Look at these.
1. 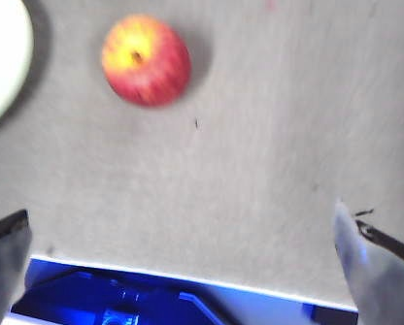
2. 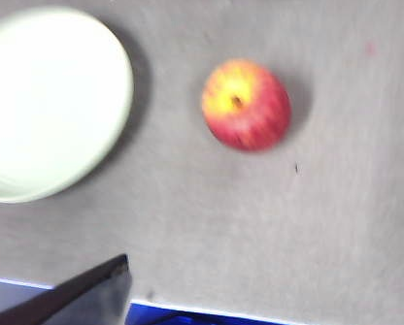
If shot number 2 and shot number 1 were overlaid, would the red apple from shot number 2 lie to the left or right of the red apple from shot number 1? right
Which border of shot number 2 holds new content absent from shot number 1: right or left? left
